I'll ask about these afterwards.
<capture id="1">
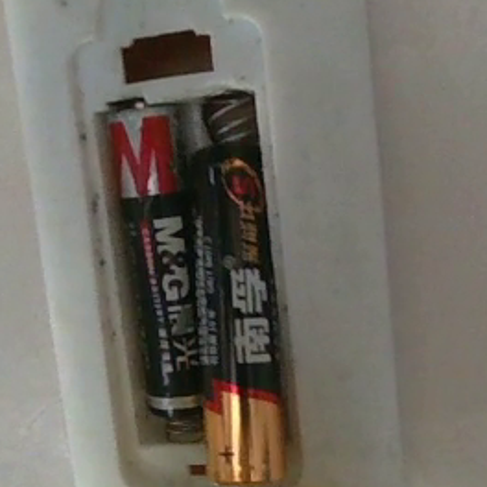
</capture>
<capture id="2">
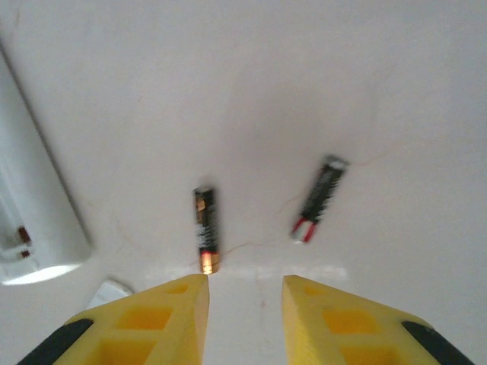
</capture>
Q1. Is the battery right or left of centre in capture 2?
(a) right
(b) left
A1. (a) right

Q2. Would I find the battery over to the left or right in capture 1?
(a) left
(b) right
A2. (a) left

